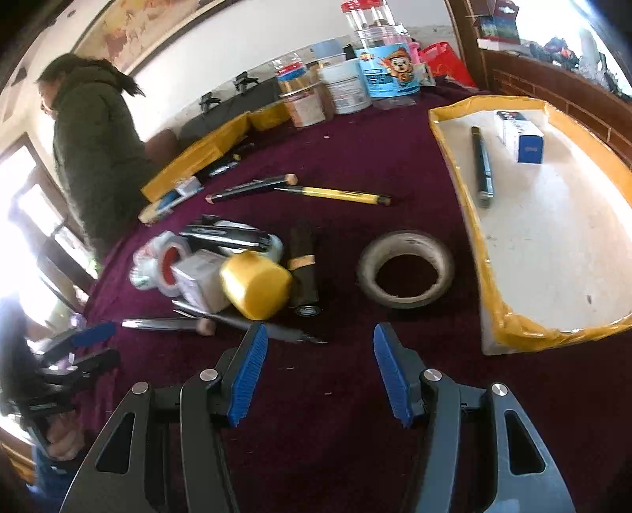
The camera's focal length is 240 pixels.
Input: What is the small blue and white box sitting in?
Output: It is sitting in the white tray with yellow tape around its rim, next to a dark marker.
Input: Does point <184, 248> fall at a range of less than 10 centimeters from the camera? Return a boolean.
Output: false
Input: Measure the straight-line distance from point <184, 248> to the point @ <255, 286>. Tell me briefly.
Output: Straight-line distance, point <184, 248> to the point @ <255, 286>: 11.0 centimeters.
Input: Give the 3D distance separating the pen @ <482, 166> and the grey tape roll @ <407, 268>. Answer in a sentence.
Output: The direct distance between the pen @ <482, 166> and the grey tape roll @ <407, 268> works out to 12.9 centimeters.
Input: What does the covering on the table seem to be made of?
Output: Dark purple fabric
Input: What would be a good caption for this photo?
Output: A gripper with blue-tipped jaws reaches over a cluttered table of pens, tape and containers while someone stands in the background.
